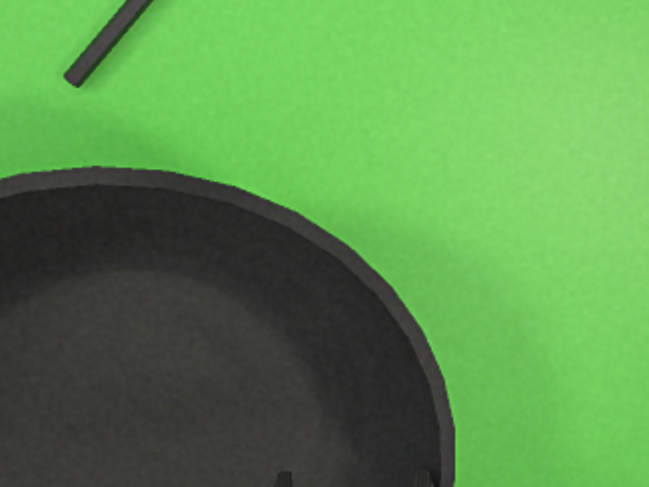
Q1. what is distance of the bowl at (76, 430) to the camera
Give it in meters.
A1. approx. 0.158 meters

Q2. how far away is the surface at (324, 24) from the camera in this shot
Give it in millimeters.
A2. approx. 140 millimeters

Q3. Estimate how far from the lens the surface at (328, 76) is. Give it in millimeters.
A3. approx. 144 millimeters

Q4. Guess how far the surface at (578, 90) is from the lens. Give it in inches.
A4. approx. 6.1 inches

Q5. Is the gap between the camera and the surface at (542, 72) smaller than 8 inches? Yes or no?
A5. yes

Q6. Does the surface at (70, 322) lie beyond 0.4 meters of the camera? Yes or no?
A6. no

